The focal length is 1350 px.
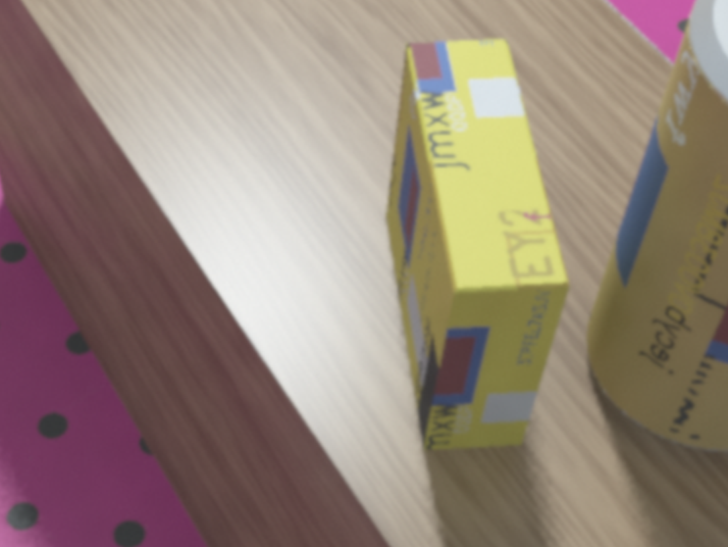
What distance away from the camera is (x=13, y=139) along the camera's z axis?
0.589 m

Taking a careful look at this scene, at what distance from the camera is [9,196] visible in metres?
0.654

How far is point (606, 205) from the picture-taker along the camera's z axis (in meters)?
0.433

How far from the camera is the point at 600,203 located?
1.421 feet

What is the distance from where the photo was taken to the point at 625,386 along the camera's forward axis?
0.372 meters

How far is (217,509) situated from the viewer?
51.6cm

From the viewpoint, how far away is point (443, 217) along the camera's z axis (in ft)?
1.081

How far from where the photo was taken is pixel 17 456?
1.909 ft

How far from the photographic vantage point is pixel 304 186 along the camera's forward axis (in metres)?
0.430

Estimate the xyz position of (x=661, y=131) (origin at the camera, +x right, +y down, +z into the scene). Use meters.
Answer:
(0.069, -0.033, 0.323)
